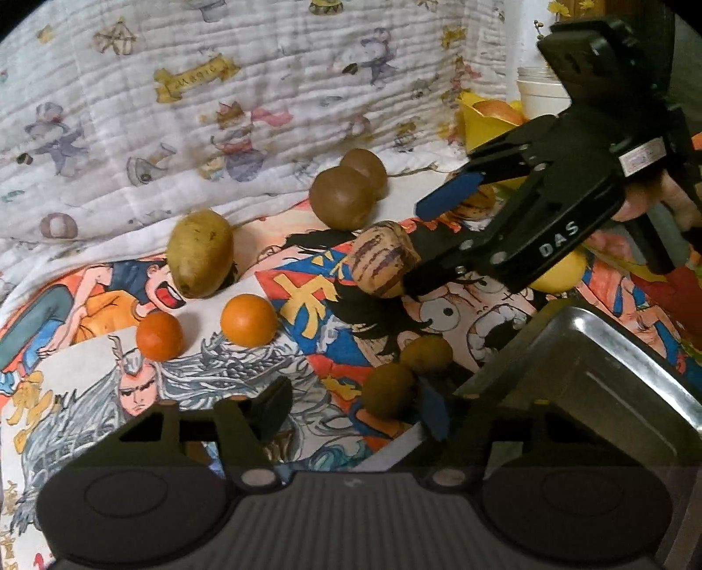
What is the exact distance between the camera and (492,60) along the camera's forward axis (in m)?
0.350

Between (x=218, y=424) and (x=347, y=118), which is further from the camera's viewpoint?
(x=347, y=118)

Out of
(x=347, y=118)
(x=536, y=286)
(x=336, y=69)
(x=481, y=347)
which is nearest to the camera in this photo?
(x=481, y=347)

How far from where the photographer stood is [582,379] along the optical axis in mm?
177

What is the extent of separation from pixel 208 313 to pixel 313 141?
7.86 inches

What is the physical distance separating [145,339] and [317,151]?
24.3 cm

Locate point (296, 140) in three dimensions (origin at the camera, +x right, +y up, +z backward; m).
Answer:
(-0.057, 0.161, -0.286)

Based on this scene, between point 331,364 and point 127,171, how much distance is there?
0.228 m

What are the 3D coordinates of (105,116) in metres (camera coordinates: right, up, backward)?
(-0.193, 0.146, -0.163)

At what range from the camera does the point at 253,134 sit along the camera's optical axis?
25.4cm

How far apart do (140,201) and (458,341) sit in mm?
278

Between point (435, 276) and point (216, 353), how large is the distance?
14.4cm

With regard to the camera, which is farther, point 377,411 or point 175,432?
point 377,411

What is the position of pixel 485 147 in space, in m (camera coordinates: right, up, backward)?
(0.099, 0.119, -0.211)

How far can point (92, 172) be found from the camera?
0.604 ft

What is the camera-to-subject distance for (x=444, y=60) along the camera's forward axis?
1.013 feet

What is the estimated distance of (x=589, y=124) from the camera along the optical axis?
128 millimetres

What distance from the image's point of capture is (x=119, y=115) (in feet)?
0.560

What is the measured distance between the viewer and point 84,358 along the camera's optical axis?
174mm

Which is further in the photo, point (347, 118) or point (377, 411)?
point (347, 118)

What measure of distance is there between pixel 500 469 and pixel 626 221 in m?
0.177

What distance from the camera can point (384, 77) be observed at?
29.0 cm

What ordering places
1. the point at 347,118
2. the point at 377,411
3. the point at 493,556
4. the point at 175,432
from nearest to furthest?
the point at 493,556
the point at 175,432
the point at 377,411
the point at 347,118
